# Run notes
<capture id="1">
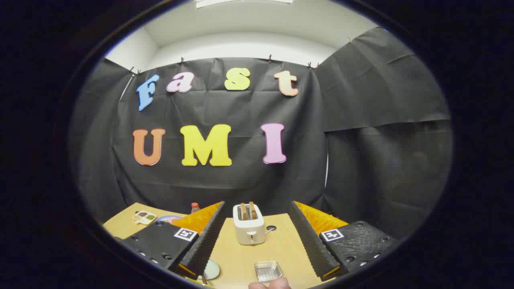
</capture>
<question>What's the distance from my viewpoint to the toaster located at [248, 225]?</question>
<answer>411 mm.</answer>
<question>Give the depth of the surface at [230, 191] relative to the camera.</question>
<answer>801 mm.</answer>
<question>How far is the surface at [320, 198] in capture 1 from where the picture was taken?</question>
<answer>880 mm.</answer>
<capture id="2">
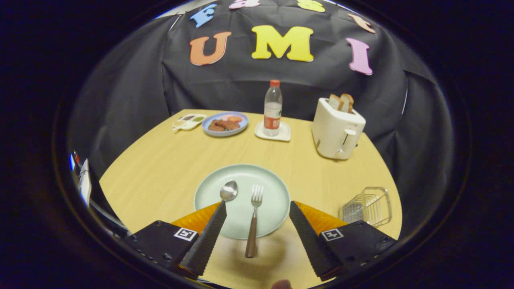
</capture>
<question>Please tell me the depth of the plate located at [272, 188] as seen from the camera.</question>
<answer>280 mm.</answer>
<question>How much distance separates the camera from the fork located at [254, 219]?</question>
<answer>213 mm.</answer>
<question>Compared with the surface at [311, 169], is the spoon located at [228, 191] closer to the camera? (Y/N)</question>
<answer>Y.</answer>
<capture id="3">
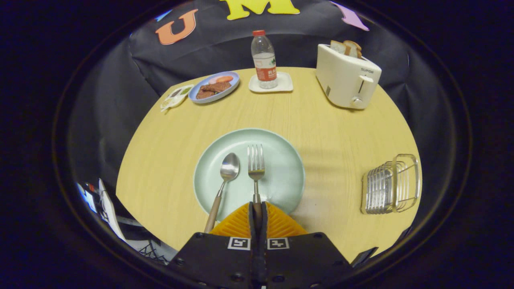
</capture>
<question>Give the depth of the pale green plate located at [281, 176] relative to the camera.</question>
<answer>223 mm.</answer>
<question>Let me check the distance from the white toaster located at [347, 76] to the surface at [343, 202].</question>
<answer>299 mm.</answer>
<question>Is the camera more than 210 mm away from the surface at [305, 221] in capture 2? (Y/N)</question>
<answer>N.</answer>
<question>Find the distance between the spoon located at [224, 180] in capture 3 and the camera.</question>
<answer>226 mm.</answer>
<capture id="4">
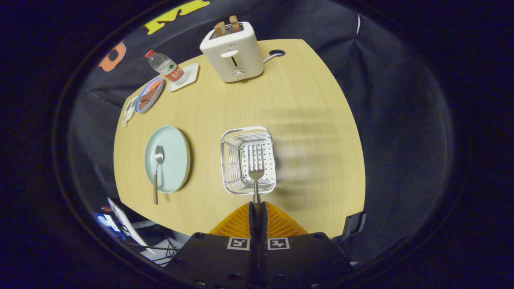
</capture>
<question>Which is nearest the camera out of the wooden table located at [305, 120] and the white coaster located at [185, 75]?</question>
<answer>The wooden table.</answer>
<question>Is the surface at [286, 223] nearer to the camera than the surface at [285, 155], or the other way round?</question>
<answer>The surface at [286, 223].</answer>
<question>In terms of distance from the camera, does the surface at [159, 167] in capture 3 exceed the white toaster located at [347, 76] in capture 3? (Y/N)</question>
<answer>Y.</answer>
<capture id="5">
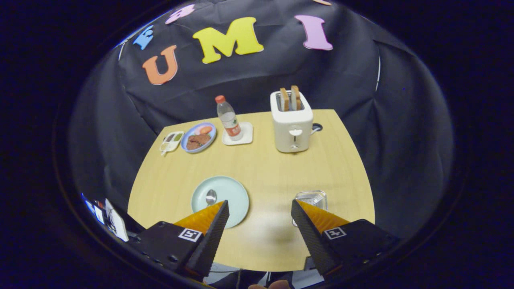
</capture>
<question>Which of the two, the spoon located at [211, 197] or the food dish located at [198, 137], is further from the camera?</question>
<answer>The food dish.</answer>
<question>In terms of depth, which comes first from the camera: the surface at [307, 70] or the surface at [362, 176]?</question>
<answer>The surface at [362, 176].</answer>
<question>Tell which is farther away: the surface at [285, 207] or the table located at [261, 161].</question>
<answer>The table located at [261, 161].</answer>
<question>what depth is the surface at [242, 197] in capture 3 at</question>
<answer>212 mm.</answer>
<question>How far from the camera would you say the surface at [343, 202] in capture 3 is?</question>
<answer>180 mm.</answer>
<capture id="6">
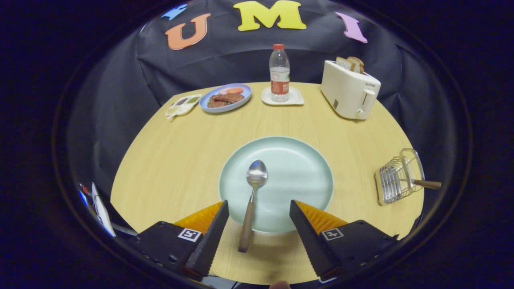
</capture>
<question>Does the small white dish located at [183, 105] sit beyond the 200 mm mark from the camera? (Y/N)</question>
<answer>Y.</answer>
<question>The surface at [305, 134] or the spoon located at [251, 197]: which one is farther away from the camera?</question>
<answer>The surface at [305, 134].</answer>
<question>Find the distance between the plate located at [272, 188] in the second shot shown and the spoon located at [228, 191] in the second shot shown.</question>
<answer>102 mm.</answer>
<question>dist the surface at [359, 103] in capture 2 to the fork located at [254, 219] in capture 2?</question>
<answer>859 mm.</answer>
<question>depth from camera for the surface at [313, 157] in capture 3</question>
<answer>239 mm.</answer>
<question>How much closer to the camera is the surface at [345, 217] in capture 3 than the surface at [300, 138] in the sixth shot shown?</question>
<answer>140 mm.</answer>
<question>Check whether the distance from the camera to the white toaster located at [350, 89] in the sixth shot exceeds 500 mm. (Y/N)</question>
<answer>N.</answer>
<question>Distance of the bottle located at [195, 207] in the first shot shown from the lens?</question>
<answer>453 mm.</answer>
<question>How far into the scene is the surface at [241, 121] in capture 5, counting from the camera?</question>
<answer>663 mm.</answer>
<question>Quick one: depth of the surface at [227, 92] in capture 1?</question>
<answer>865 mm.</answer>
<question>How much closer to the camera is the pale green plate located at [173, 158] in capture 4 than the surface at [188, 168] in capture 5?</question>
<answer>186 mm.</answer>
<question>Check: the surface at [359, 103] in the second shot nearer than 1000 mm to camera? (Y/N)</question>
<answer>Y.</answer>
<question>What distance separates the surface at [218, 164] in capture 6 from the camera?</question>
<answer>264 mm.</answer>
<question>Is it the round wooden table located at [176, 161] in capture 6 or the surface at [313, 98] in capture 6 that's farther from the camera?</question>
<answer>The surface at [313, 98] in capture 6.</answer>
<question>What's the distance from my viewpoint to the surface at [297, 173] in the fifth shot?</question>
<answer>416 mm.</answer>
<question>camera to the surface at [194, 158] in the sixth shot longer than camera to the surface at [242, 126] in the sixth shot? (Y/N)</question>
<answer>N.</answer>
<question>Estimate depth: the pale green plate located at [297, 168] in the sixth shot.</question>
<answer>240 mm.</answer>
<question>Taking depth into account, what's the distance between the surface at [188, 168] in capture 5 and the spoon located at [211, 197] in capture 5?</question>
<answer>202 mm.</answer>
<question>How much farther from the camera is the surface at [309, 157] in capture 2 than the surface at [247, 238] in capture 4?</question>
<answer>327 mm.</answer>
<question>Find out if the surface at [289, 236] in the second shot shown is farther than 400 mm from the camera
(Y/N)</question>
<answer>N.</answer>
